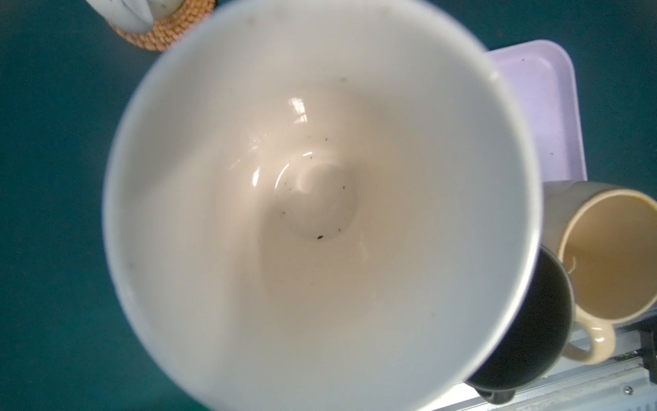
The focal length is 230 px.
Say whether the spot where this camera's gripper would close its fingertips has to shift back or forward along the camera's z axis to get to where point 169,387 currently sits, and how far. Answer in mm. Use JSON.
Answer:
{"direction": "forward", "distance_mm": 141}

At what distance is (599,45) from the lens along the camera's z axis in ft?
0.75

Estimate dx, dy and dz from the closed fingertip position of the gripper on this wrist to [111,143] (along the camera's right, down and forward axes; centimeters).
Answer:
(-19.8, -12.1, 12.1)

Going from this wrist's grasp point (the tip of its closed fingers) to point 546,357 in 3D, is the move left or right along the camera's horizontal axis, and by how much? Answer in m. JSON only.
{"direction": "right", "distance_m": 0.142}

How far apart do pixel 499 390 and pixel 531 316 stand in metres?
0.05

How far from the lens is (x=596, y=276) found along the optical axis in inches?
7.05

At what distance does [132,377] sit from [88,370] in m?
0.04

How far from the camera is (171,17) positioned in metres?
0.20

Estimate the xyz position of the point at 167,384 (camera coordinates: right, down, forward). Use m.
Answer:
(-0.161, 0.154, 0.234)

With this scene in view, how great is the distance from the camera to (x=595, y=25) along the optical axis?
0.23 meters

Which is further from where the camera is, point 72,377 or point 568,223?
point 72,377

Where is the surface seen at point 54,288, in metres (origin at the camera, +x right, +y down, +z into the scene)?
(-0.263, 0.058, 0.223)

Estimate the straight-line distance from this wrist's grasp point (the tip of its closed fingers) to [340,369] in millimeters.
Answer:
25

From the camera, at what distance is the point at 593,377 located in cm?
25.2

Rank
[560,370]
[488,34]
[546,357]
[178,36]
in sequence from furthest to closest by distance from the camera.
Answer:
1. [560,370]
2. [488,34]
3. [178,36]
4. [546,357]

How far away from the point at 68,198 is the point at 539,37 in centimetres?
47.5

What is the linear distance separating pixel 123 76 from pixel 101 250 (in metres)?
0.15

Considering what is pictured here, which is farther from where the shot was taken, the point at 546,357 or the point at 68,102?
the point at 68,102

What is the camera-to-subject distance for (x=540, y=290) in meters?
0.15

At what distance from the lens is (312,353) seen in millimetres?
76

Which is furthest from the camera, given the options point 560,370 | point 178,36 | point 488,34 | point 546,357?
point 560,370

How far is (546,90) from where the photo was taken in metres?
0.23

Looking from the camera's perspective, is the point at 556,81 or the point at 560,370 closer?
the point at 556,81

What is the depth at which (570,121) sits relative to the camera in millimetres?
225

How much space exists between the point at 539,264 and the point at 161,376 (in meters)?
0.34

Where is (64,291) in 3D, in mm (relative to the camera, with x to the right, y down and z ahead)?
(-254, 62, 223)
